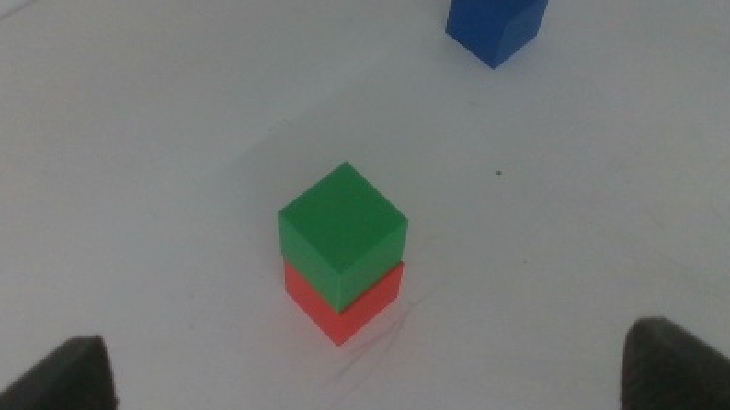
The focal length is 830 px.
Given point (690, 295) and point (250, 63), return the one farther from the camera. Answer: Point (250, 63) is further away.
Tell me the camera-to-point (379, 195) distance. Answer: It's about 43.1 cm away.
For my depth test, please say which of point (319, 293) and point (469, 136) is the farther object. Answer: Probably point (469, 136).
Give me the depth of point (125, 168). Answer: Depth: 58.9 cm.
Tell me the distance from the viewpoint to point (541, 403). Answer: I'd say 50.3 cm.
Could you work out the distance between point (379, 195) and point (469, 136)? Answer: Best guess: 19.0 cm.
